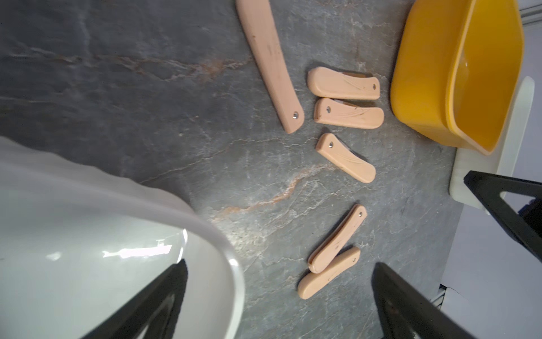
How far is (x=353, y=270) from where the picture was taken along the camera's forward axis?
0.272 m

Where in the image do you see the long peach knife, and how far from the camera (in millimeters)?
(270, 64), 139 millimeters

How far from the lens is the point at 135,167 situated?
116 mm

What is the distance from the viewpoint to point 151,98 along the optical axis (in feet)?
0.375

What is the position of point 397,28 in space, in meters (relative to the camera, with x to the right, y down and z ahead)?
(0.146, -0.153, 0.224)

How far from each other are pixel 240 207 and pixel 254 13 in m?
0.132

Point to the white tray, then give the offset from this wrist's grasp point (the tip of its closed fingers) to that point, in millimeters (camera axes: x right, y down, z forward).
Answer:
[87,234], offset (-108, -14, 15)

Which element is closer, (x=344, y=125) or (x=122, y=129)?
(x=122, y=129)

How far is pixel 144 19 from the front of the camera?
106 mm

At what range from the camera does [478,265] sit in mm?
533

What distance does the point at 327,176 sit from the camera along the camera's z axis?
0.677 feet

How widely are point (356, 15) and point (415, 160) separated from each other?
233mm

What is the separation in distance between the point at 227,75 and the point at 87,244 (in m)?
0.130

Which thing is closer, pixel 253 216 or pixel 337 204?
pixel 253 216

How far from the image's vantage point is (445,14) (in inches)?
7.29

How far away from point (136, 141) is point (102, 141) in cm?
1.6

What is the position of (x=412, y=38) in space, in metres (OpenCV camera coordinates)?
(0.155, -0.134, 0.212)

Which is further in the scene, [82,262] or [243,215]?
[243,215]

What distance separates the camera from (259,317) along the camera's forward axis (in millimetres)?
193
